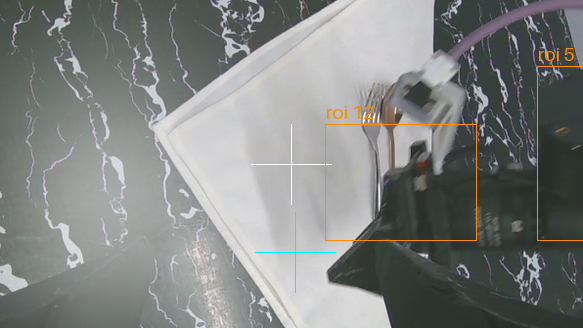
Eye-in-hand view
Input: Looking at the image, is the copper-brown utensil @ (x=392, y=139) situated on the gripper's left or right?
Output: right
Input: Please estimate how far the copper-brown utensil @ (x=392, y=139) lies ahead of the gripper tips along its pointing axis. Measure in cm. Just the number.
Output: 27.5
